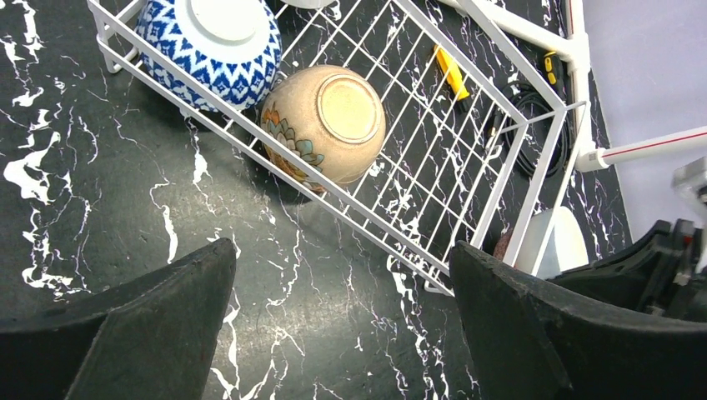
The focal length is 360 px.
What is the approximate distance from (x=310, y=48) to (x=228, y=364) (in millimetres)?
337

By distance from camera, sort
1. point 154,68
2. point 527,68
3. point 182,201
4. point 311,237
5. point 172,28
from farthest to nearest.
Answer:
point 527,68
point 311,237
point 182,201
point 154,68
point 172,28

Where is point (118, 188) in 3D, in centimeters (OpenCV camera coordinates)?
(-19.4, -1.3, 30.3)

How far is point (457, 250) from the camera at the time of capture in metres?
0.142

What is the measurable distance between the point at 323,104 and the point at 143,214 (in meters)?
0.182

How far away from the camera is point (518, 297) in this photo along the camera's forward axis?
0.090 m

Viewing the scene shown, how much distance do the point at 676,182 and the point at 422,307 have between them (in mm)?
268

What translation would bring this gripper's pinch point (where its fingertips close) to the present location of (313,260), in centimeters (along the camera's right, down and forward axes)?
(-3.2, 4.1, 22.7)

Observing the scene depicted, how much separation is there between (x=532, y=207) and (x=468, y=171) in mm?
128

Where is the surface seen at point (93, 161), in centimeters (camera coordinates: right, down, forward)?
(-21.1, -3.5, 29.7)

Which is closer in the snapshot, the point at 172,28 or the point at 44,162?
the point at 172,28

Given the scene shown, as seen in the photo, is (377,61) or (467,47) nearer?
(377,61)

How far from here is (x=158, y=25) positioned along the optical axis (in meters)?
0.255

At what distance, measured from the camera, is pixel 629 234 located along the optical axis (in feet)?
2.196

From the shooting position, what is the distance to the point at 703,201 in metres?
0.260

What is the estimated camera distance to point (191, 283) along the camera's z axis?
4.20 inches

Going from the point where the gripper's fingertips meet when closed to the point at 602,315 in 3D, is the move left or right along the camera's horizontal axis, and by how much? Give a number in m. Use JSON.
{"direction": "right", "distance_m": 0.054}

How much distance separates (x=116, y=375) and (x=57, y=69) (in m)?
0.326

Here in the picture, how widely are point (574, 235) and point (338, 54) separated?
0.350m

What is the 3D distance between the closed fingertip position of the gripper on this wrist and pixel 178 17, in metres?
0.215

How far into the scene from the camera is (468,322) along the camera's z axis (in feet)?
0.413

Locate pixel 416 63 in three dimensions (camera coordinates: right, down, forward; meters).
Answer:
(0.091, -0.184, 0.473)

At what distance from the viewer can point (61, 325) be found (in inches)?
2.41

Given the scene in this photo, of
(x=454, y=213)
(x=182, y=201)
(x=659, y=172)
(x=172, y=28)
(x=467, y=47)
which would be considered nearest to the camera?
(x=172, y=28)

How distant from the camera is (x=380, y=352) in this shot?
399 mm

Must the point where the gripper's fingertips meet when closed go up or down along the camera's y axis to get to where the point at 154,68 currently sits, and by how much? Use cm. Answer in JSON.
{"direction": "up", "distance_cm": 12.1}

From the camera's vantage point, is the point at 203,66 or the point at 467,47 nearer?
the point at 203,66
